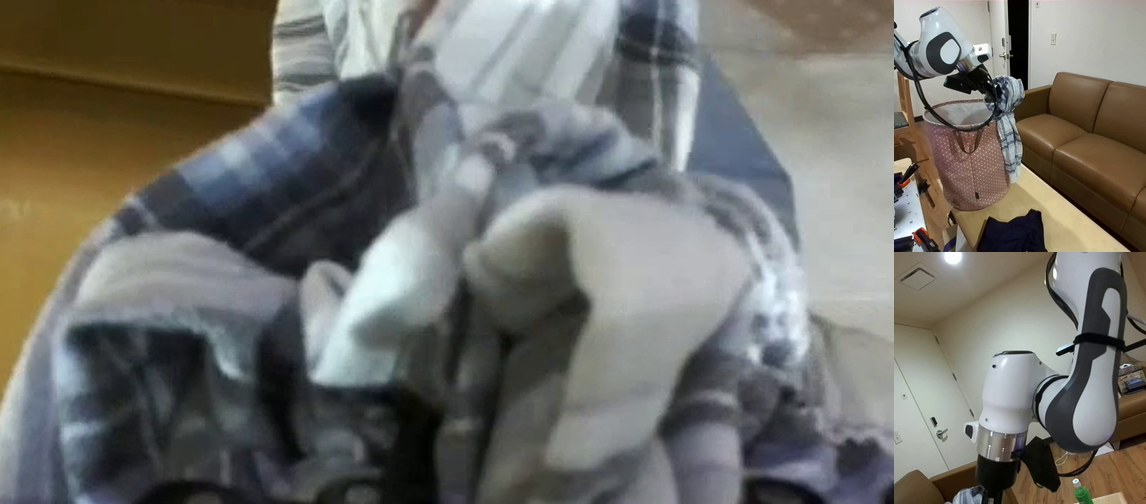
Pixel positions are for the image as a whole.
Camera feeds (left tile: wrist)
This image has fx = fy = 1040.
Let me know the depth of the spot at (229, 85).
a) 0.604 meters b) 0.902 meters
b
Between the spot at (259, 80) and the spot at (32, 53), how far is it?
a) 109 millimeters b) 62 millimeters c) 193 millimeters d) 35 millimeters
c
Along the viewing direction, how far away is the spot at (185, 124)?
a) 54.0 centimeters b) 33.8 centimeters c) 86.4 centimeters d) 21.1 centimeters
c
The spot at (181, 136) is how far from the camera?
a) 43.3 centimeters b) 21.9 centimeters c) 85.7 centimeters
c
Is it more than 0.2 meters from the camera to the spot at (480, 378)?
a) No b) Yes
a
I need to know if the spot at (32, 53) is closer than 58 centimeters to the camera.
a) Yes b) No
b
